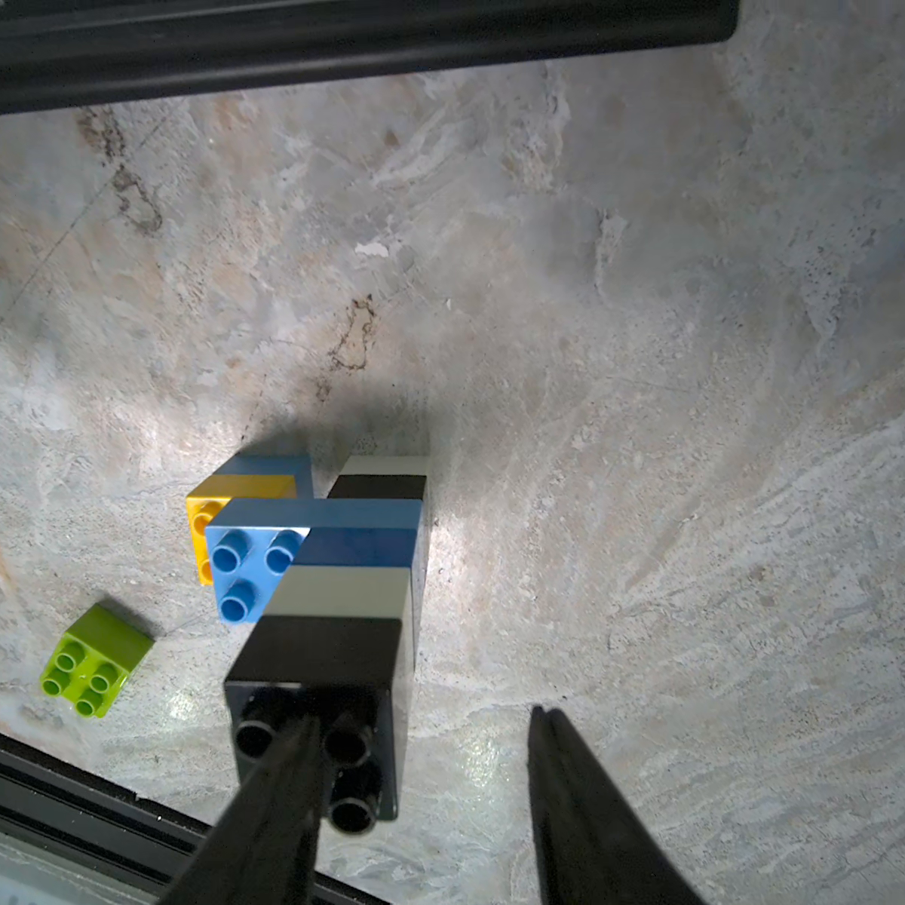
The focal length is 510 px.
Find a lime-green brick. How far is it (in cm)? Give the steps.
Position in the image: (99, 651)
Edge pixels: (60, 641), (124, 683)
Apparent span = sqrt((124 - 60)**2 + (683 - 641)**2) = 77 px
Actual span ~ 3.2 cm
Depth = focal length * actual span / apparent span = 510 * 3.2 / 77 = 21.2 cm
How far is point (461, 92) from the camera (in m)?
0.16
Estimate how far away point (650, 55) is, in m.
0.16
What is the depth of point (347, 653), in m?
0.09
